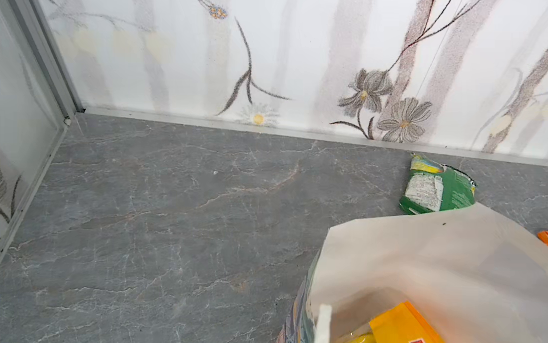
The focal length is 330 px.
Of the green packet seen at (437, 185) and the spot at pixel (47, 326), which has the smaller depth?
The spot at pixel (47, 326)

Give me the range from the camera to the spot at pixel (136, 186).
51.5 cm

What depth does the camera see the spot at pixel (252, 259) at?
46.0 cm

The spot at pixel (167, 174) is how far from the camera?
53.4 cm

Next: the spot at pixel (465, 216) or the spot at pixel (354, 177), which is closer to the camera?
The spot at pixel (465, 216)

